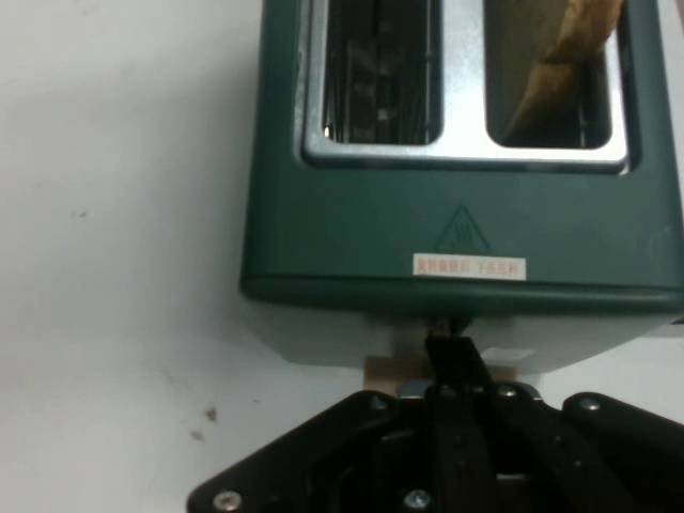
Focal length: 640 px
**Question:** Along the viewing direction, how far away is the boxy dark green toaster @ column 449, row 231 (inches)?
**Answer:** about 7.1 inches

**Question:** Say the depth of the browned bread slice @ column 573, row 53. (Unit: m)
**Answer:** about 0.190 meters

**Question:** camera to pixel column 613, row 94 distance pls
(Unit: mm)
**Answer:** about 189 millimeters

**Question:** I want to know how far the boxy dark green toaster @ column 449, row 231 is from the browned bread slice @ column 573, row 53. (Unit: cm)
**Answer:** about 6.5 centimeters

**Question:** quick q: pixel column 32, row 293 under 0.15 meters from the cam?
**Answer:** nope

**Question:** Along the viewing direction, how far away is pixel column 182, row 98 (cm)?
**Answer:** about 37.7 centimeters

